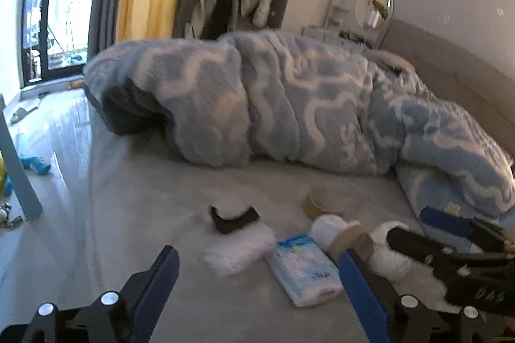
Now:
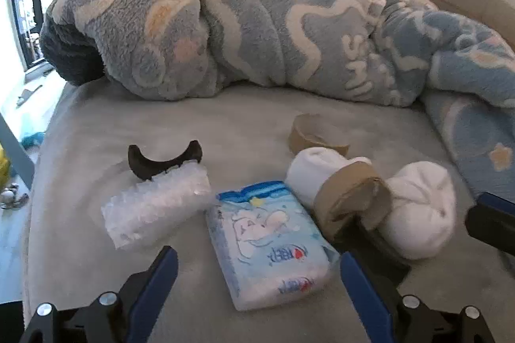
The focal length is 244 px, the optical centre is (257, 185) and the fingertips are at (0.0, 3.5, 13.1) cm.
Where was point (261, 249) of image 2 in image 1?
[307, 273]
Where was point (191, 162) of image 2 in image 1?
[260, 222]
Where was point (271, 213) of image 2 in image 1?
[306, 254]
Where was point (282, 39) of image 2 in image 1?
[300, 129]
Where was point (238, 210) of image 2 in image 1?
[287, 252]
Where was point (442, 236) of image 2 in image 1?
[404, 266]
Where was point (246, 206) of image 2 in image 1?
[291, 250]
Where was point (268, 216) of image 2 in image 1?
[305, 255]
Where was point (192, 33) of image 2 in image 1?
[242, 120]
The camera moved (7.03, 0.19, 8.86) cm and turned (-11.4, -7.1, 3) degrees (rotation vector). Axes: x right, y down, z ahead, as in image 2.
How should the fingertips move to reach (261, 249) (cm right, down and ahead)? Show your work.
Same point in image 1: (307, 273)
Lens distortion: small
With the camera's turn undone = (307, 273) rotated by (11.4, 7.1, -3) degrees = (340, 220)
Parallax in x = 340 − 261 = 79 px
Pixels from centre = 340 − 257 = 83 px
Depth = (focal length × move right − pixels from centre × move ahead) / parallax = (244 × 7.03 − 83 × 8.86) / 79 = (1715.32 − 735.38) / 79 = 979.94 / 79 = 12.4 cm
Right of the camera = (x − centre x) × depth / focal length = (261 − 257) × 12.4 / 244 = 0.2 cm
Down from the camera = (y − centre y) × depth / focal length = (249 − 185) × 12.4 / 244 = 3.3 cm
Offset = (right, down, depth) − fingertips = (0.2, 3.3, 12.4) − (0.0, 3.5, 13.1) = (0.2, -0.2, -0.7) cm
If I closed now, would that point be between the fingertips? yes
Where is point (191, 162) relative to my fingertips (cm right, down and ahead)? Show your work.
Same point in image 1: (260, 222)
Lens distortion: small
With the camera's turn undone = (260, 222) rotated by (11.4, 7.1, -3) degrees = (291, 172)
Parallax in x = 291 − 191 = 100 px
Pixels from centre = 291 − 257 = 34 px
Depth = (focal length × move right − pixels from centre × move ahead) / parallax = (244 × 7.03 − 34 × 8.86) / 100 = (1715.32 − 301.24) / 100 = 1414.08 / 100 = 14.1 cm
Right of the camera ≈ -4.0 cm
Down from the camera ≈ -1.4 cm
Offset = (right, down, depth) − fingertips = (-4.0, -1.4, 14.1) − (0.0, 3.5, 13.1) = (-4.0, -4.9, 1.0) cm
If I closed now, would that point be between the fingertips? no
